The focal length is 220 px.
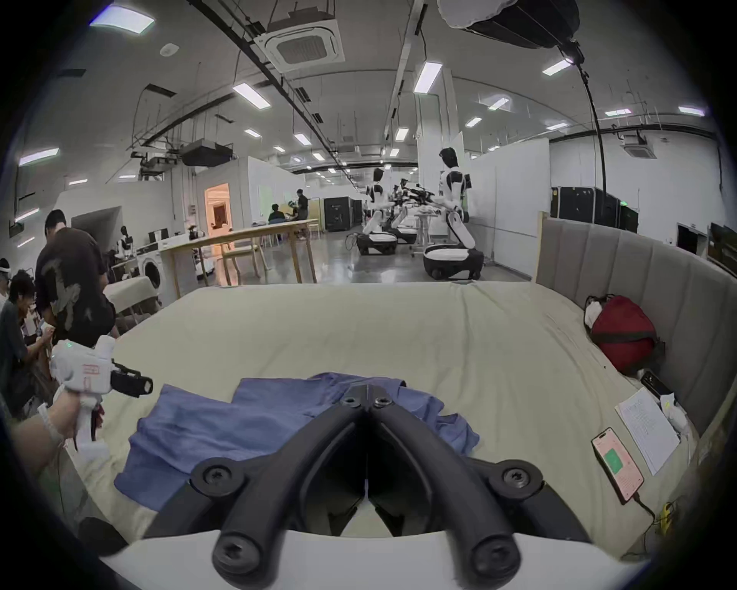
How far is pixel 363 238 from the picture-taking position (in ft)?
11.955

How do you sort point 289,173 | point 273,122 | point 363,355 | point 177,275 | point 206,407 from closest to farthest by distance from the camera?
point 206,407 → point 363,355 → point 177,275 → point 273,122 → point 289,173

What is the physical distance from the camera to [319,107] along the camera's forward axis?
569.6cm

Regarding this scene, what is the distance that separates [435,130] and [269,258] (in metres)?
5.260

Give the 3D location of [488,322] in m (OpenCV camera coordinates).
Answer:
(0.378, 0.086, 0.615)

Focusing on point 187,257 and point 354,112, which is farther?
point 354,112

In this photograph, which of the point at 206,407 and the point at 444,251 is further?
the point at 444,251

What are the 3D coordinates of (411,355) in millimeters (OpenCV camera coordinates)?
(102, 143, 501)

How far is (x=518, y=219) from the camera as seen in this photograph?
2.267 meters

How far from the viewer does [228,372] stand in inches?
17.39

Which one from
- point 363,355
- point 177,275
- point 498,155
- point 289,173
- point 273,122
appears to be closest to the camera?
point 363,355

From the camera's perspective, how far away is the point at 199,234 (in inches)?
119.00

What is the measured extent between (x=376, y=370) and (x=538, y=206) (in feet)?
8.817

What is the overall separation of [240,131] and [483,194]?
8.600 m

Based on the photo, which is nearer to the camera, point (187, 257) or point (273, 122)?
point (187, 257)

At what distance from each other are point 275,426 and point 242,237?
1.844 metres

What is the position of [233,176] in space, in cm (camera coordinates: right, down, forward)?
(-434.7, -380.7, 543.9)

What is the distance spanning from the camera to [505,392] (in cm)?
35.4

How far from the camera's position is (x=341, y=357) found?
1.669 ft

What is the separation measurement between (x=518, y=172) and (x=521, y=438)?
3014 millimetres

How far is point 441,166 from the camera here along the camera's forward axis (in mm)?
4853

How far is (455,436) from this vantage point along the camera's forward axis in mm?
273

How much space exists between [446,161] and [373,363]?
8.101 ft
